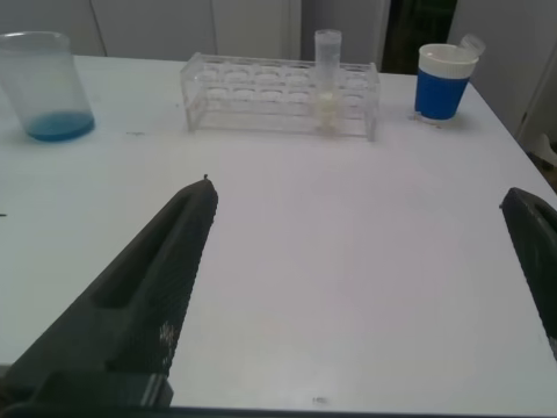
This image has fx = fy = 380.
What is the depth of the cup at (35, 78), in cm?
40.3
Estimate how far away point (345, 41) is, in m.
1.239
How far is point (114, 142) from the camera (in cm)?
44.8
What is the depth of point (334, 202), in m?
0.387
